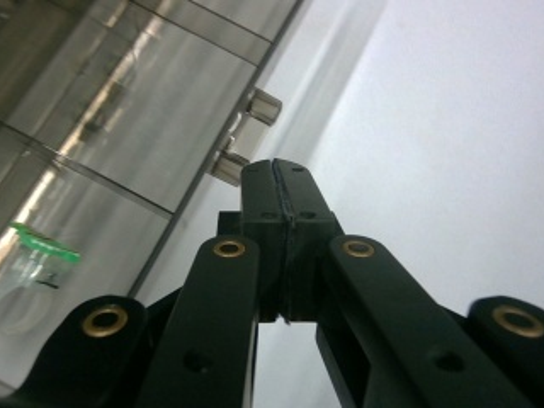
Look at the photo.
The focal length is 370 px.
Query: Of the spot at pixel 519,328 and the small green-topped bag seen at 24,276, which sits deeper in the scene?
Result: small green-topped bag seen at 24,276
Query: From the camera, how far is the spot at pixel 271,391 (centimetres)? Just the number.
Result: 15.2
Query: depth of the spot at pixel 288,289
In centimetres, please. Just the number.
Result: 8.7
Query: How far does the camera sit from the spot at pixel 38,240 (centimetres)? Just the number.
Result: 15.5
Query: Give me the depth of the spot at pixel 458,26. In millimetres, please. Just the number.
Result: 208
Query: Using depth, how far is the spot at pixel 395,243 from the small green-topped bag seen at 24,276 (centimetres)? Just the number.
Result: 16.6
